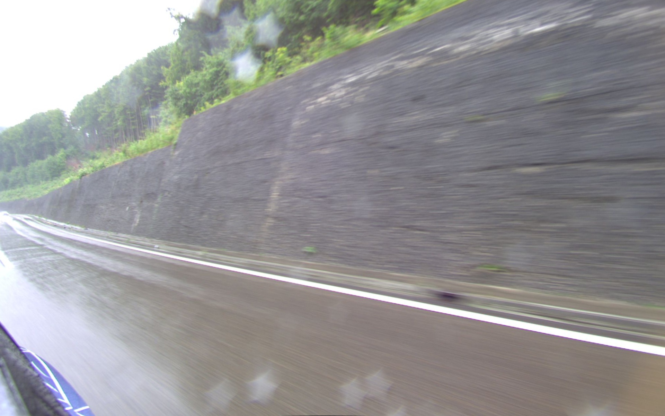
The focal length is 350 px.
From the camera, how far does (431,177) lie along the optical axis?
7.49m

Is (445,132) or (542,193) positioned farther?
(445,132)

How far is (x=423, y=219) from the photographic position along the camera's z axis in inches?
290

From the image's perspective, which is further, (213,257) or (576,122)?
(213,257)

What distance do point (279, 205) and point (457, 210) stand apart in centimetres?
552

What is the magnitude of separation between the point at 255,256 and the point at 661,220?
9.07m

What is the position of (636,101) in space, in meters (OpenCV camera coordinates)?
(4.85, -1.60, 5.42)

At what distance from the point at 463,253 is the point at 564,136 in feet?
8.56

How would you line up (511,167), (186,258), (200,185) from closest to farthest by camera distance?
1. (511,167)
2. (186,258)
3. (200,185)

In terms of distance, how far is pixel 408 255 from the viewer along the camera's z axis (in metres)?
7.38

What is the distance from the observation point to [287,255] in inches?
387

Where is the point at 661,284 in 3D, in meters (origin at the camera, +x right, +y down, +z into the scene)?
(4.59, 1.03, 4.74)

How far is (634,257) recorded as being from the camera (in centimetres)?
500

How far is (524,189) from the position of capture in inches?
243

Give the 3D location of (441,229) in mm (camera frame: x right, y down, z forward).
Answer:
(2329, 444, 7046)

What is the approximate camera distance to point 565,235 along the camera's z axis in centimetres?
562

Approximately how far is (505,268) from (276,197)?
22.6ft

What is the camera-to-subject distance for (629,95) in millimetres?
5492

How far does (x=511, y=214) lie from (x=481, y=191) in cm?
69

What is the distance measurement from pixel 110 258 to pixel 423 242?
9594mm

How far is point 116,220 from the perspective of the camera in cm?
2201

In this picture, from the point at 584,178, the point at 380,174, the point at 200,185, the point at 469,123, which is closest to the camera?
the point at 584,178

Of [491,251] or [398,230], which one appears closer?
[491,251]
